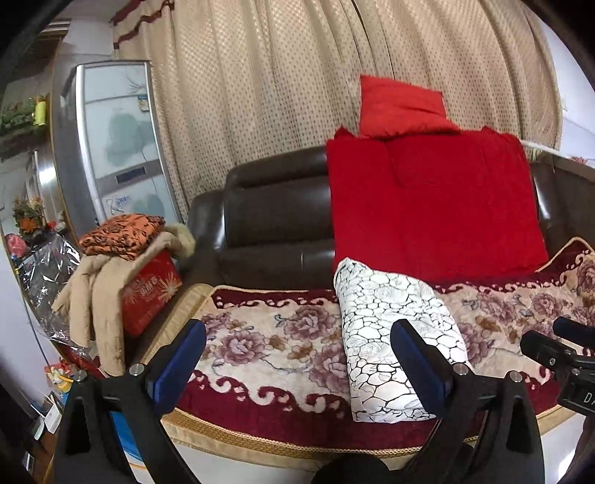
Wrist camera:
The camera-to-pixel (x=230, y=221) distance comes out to 0.933 meters.
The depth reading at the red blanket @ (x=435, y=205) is 0.651 meters.
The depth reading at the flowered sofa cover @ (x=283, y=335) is 0.564 meters.
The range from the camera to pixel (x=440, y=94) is 0.716 meters.
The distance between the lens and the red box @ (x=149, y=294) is 0.619 meters.
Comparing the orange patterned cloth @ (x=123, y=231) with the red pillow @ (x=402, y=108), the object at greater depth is the red pillow.
